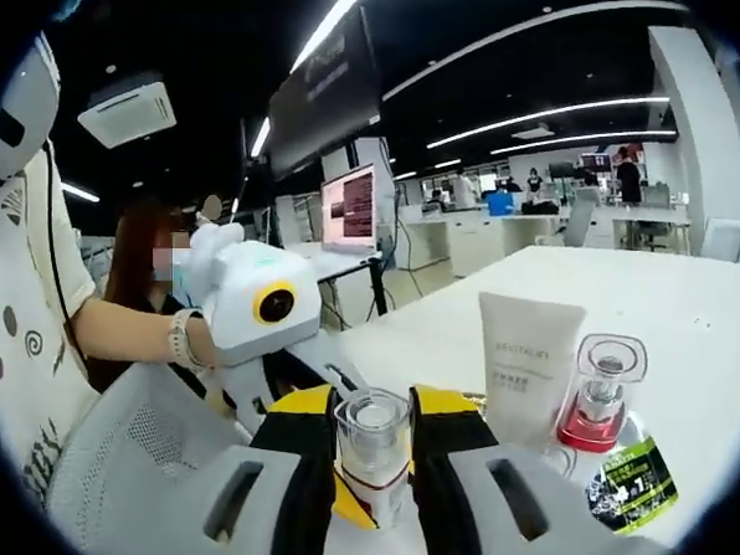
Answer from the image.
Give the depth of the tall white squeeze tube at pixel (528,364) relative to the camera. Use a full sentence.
Relative to the camera, the tall white squeeze tube at pixel (528,364) sits at a depth of 0.111 m.
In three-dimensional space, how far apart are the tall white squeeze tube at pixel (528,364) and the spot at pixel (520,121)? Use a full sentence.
The direct distance between the tall white squeeze tube at pixel (528,364) and the spot at pixel (520,121) works out to 5.052 m.
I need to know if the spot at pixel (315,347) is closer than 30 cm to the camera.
Yep.
